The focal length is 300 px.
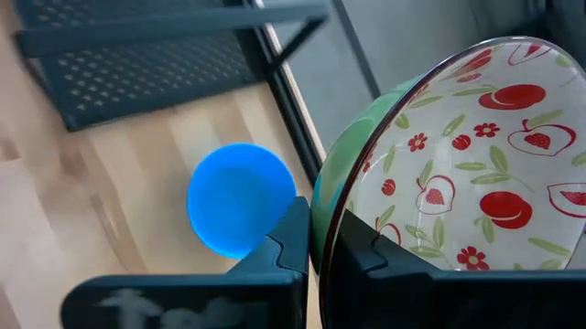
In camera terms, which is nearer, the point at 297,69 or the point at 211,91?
the point at 211,91

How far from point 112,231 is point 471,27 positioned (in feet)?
9.373

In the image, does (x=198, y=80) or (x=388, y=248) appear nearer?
(x=388, y=248)

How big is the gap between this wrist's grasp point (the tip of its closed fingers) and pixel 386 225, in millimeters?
43

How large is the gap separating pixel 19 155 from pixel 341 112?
1393mm

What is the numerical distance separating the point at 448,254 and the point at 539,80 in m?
0.083

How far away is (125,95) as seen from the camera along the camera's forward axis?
1.020 ft

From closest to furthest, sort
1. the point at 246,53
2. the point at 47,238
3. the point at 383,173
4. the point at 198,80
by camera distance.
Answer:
the point at 383,173 < the point at 47,238 < the point at 198,80 < the point at 246,53

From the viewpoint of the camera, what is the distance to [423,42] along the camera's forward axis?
2.018m

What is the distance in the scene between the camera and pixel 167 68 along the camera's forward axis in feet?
1.103

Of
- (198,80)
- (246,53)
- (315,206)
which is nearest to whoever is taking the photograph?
(315,206)

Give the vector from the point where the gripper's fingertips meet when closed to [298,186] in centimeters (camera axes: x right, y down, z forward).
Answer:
(-0.1, 1.2, 28.4)

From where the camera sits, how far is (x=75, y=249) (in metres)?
0.272

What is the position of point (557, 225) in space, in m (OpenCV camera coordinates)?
(0.116, 0.027, 0.129)

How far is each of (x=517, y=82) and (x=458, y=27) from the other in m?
2.651

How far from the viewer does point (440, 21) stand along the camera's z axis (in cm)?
217.0

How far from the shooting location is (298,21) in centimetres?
24.6

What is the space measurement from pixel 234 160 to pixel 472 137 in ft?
0.783

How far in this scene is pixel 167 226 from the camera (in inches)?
12.29

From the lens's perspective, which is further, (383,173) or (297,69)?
(297,69)

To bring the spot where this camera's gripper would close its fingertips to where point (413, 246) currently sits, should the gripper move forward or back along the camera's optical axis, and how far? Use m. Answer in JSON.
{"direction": "forward", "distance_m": 0.030}

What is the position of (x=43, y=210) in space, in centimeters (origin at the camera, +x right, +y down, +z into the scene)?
(-22.4, 4.3, 26.6)

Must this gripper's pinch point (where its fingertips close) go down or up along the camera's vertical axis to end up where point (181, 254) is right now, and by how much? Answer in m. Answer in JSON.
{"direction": "down", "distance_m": 0.078}

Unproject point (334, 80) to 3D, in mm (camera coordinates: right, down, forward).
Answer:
(225, -432, 1561)

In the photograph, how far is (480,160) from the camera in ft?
0.435

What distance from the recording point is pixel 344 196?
7.7cm

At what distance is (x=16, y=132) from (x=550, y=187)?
389 millimetres
